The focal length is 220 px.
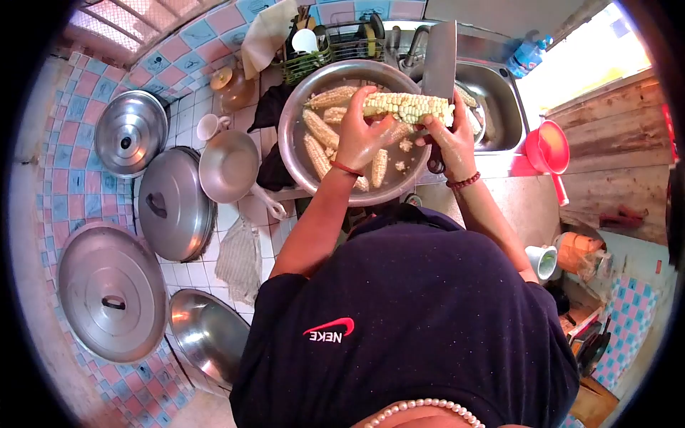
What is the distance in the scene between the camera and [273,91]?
59.4cm

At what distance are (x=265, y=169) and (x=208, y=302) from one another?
2.167ft

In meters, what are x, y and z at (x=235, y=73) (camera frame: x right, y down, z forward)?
(-0.340, -0.432, 0.499)

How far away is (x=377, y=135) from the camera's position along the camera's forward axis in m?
0.311

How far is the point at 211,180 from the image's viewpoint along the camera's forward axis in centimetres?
56.6

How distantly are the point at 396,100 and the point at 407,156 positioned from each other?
9.60 inches

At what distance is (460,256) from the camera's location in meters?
0.191

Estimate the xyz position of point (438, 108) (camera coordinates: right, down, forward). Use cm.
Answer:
(12.6, -15.0, 26.4)

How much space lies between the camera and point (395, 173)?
0.533 m

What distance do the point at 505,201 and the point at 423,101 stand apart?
146.3cm

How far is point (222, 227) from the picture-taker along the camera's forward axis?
64.1 centimetres

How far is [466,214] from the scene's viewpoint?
329mm

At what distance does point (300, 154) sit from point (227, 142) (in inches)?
9.96

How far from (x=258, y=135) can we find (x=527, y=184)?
180.4 cm

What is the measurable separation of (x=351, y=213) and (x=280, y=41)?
3.416ft

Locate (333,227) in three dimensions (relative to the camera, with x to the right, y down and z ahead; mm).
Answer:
(-23, 18, 341)

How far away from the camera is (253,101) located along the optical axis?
2.038ft

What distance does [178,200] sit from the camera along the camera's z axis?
1.836 feet
